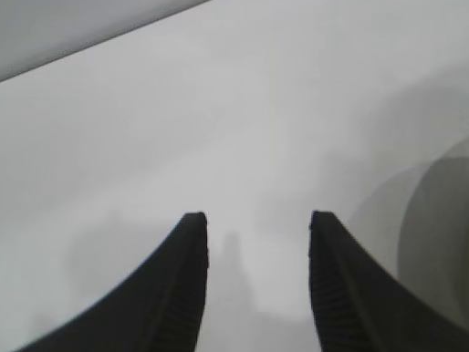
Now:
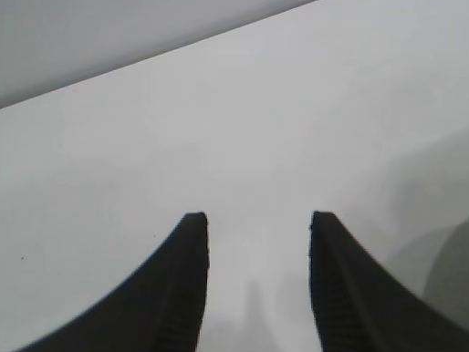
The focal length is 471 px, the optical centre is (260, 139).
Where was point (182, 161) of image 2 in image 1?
[126, 170]
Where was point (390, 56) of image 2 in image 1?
[342, 47]
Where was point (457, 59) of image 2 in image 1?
[408, 50]
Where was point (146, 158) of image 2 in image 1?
[88, 167]
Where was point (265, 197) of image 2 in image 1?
[214, 206]
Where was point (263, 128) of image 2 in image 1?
[211, 130]
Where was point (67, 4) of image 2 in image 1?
out of view
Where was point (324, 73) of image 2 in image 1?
[274, 67]
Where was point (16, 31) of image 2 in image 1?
out of view
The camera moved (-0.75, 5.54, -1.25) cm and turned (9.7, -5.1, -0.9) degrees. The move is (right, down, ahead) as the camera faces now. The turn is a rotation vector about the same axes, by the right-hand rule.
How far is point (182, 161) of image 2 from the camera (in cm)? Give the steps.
Same point in image 1: (126, 170)
Lens distortion: small
Without the rotation = (126, 170) rotated by (-9.7, 5.1, 0.9) degrees = (167, 248)
Disparity in y = 248 - 161 = 87 px
Pixels from centre = 248 - 139 = 109 px
Depth = (focal length * move down - pixels from centre * move ahead) / disparity = (471 * 5.54 - 109 * (-1.25)) / 87 = (2609.34 - (-136.25)) / 87 = 2745.59 / 87 = 31.6 cm
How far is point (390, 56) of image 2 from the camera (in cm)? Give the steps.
Same point in image 1: (342, 47)
Lens distortion: small
Without the rotation = (342, 47) rotated by (-9.7, 5.1, 0.9) degrees = (385, 129)
Disparity in y = 129 - 56 = 73 px
Pixels from centre = 129 - 139 = -10 px
Depth = (focal length * move down - pixels from centre * move ahead) / disparity = (471 * 5.54 - (-10) * (-1.25)) / 73 = (2609.34 - 12.5) / 73 = 2596.84 / 73 = 35.6 cm
